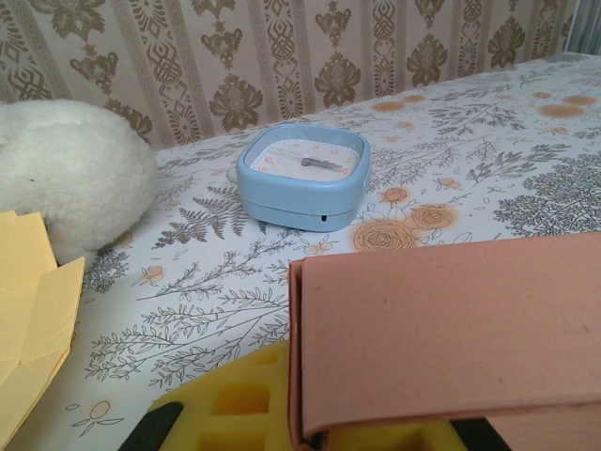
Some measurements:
From the camera's viewpoint, the closer of the paper box at (452, 329) and the white plush toy at (66, 174) is the paper box.
The small blue square container at (305, 178) lies at roughly 256 mm from the camera.
The point at (161, 75) lies at roughly 422 mm from the camera.
Relative to the camera, the point at (420, 356) sits at a depth of 64 mm.
